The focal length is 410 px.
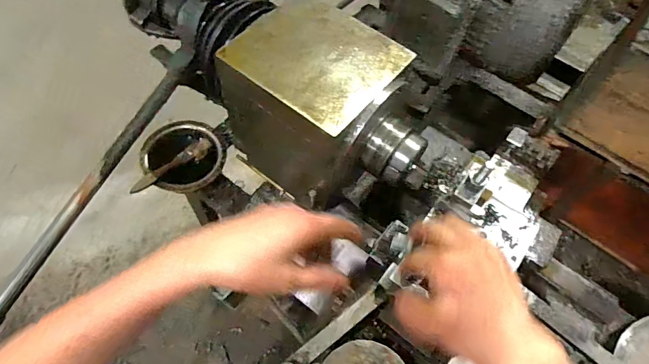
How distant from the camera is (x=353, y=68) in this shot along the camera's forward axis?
45.5 cm

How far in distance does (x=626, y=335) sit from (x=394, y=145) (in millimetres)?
353

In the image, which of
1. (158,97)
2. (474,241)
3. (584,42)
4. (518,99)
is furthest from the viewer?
(584,42)

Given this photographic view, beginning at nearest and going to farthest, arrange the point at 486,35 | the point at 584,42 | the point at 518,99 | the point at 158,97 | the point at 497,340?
the point at 497,340 → the point at 158,97 → the point at 486,35 → the point at 518,99 → the point at 584,42

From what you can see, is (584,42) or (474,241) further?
(584,42)

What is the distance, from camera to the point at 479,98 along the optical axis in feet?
4.72

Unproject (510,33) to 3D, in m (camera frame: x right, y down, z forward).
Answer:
(0.281, -0.225, 0.618)

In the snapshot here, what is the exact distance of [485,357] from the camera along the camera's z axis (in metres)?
0.27

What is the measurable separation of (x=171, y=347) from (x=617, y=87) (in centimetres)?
129.2

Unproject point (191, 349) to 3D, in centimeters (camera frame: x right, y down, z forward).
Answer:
(-40.8, 51.6, 125.8)

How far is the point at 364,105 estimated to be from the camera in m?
0.43

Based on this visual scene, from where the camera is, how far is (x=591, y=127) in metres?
0.54

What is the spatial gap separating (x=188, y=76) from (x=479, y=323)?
46.2 cm

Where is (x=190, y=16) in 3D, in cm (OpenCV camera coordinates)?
(-17.5, -21.7, 53.5)

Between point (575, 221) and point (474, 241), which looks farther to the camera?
point (575, 221)

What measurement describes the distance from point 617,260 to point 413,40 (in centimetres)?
48.8

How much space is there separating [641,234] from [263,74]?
61.4 cm

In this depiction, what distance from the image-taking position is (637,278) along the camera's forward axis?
0.66 metres

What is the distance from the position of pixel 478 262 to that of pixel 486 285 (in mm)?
16

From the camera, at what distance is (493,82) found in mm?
866

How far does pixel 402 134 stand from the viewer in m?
0.47

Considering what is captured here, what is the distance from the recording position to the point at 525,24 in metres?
0.60

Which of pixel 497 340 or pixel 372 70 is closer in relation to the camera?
pixel 497 340
